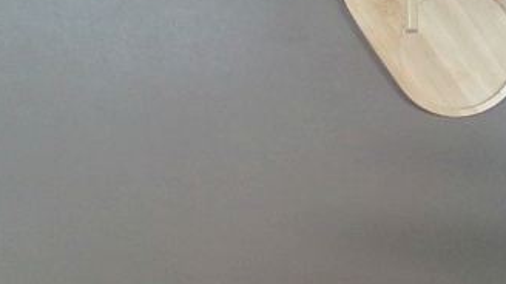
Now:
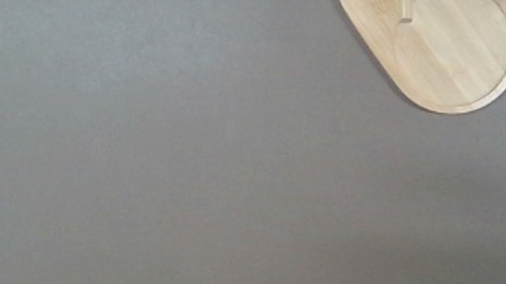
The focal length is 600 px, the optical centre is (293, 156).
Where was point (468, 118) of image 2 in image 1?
[471, 121]
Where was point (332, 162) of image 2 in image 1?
[336, 163]
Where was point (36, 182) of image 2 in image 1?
[42, 180]
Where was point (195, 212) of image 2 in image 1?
[199, 211]
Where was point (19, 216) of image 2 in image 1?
[26, 214]
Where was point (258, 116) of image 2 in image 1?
[263, 117]
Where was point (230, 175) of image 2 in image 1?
[235, 175]
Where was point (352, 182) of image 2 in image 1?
[355, 183]
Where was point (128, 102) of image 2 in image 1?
[134, 102]
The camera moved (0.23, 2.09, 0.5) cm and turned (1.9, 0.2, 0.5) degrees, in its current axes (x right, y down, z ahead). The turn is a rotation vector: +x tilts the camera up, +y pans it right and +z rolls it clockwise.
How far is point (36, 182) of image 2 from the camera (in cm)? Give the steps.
Same point in image 1: (42, 180)
Lens distortion: small
With the camera's turn undone = (42, 180) rotated by (-1.9, -0.2, -0.5) degrees = (39, 202)
Shift in y = 202 - 182 = 20 px
Pixels from centre = 202 - 156 = 46 px
Depth = (focal length * move down - pixels from centre * move ahead) / shift = (600 * 2.09 - 46 * 0.5) / 20 = (1254 - 23) / 20 = 1231 / 20 = 61.5 cm
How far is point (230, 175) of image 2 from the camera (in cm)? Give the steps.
Same point in image 1: (235, 175)
Lens distortion: small
With the camera's turn undone = (235, 175) rotated by (-1.9, -0.2, -0.5) degrees = (233, 195)
Shift in y = 195 - 175 = 20 px
Pixels from centre = 195 - 156 = 39 px
Depth = (focal length * move down - pixels from centre * move ahead) / shift = (600 * 2.09 - 39 * 0.5) / 20 = (1254 - 19.5) / 20 = 1234.5 / 20 = 61.7 cm
